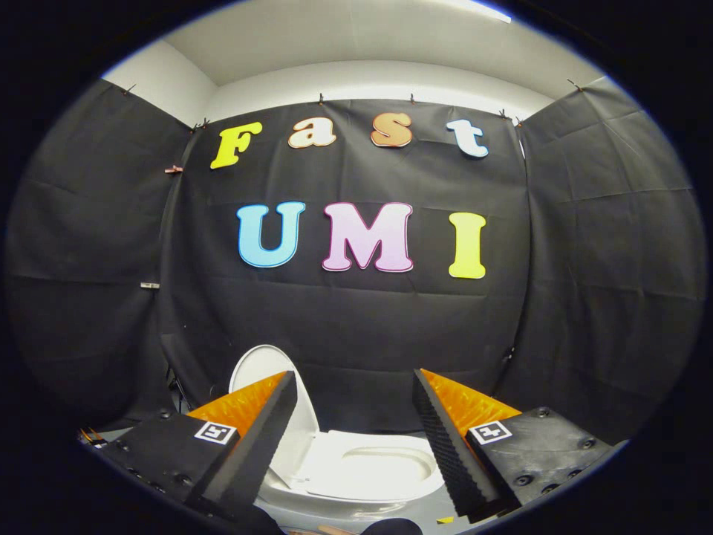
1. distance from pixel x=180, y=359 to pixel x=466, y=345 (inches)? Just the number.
51.3
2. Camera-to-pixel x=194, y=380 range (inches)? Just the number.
34.7
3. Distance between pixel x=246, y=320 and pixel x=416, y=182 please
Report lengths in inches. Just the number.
37.3
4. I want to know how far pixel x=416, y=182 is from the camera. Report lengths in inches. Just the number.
36.4
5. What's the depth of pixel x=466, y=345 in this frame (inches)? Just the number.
32.8
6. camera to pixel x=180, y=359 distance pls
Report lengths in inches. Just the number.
34.6
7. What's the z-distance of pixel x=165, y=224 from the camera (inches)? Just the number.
37.7
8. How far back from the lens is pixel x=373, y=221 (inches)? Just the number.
36.0
